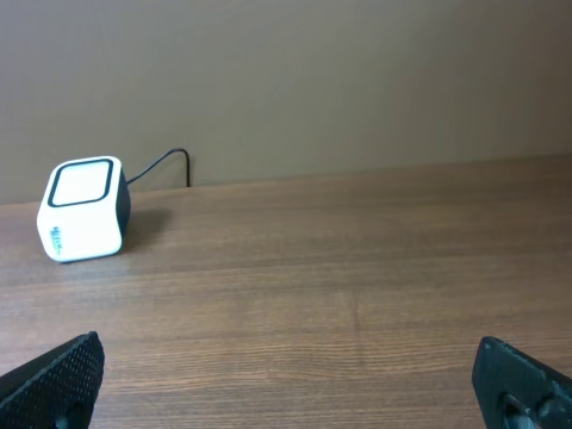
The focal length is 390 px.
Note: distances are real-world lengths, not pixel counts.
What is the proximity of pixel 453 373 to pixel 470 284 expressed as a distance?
111 millimetres

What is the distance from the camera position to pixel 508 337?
0.306 meters

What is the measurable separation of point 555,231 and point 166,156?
0.539 metres

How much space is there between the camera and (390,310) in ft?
1.130

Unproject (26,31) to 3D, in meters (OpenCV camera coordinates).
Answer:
(-0.348, -0.246, 0.516)

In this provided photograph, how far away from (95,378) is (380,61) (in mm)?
566

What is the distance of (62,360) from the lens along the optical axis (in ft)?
0.258

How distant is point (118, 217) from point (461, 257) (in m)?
0.390

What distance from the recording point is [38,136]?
0.586m

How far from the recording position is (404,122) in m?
0.604

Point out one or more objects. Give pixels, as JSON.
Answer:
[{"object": "thin black cable", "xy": [163, 156]}]

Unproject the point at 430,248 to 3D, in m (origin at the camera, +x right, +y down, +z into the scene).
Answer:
(0.159, 0.037, 0.422)

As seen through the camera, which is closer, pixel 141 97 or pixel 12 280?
pixel 12 280

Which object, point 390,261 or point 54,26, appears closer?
point 390,261

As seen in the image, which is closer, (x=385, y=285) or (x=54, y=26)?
(x=385, y=285)

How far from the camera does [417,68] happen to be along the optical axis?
22.30 inches

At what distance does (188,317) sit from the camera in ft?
1.181

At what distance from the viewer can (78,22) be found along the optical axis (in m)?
0.513
